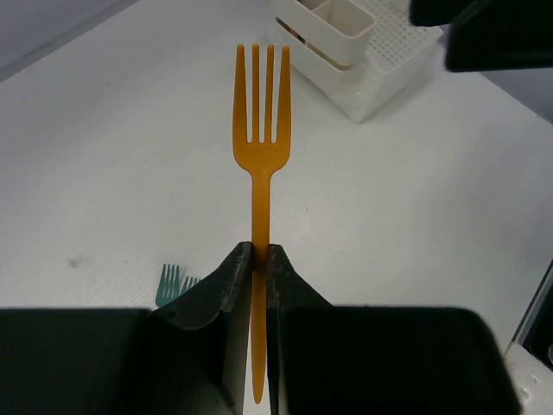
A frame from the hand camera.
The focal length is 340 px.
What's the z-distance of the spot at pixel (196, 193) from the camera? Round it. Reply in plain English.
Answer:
The spot at pixel (196, 193) sits about 41 cm away.
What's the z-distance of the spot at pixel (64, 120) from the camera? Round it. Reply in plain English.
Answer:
The spot at pixel (64, 120) sits about 43 cm away.
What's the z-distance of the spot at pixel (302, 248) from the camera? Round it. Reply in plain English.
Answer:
The spot at pixel (302, 248) sits about 41 cm away.
